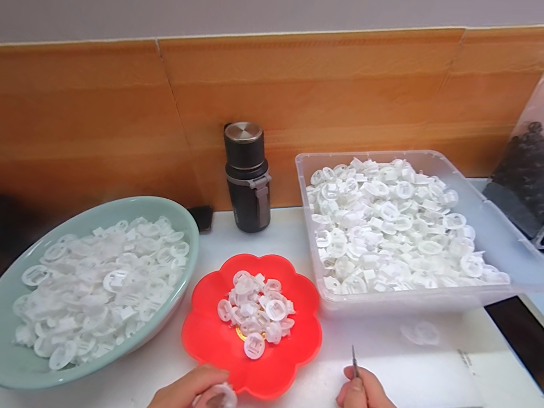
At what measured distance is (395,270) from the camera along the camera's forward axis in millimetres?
323

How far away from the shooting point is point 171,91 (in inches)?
15.13

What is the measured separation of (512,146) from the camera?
438 millimetres

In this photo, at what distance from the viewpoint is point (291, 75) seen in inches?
14.77

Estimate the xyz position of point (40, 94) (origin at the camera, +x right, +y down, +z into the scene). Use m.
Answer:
(-0.331, -0.157, 0.332)

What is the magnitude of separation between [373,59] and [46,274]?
626mm

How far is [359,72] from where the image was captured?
0.378 metres

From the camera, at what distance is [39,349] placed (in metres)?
0.316

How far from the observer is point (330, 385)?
0.325 m

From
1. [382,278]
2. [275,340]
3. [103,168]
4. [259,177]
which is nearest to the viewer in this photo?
[382,278]

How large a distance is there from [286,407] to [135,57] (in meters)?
0.541

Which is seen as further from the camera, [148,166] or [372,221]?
[148,166]

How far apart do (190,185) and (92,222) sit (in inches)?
7.73

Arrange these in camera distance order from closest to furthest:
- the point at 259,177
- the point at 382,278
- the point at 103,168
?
the point at 382,278
the point at 259,177
the point at 103,168

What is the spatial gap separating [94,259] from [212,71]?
35.2 cm

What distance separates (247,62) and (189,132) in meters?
0.163

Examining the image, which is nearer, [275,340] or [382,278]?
[382,278]

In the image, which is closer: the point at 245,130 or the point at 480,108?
the point at 245,130

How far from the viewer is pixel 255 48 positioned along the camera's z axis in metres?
0.346

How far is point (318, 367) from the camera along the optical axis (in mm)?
341

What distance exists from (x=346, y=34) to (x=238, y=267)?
1.342ft

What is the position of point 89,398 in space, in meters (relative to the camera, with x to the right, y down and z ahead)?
(-0.253, 0.270, 0.322)

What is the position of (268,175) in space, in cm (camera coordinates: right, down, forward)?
(-0.7, -5.0, 41.1)
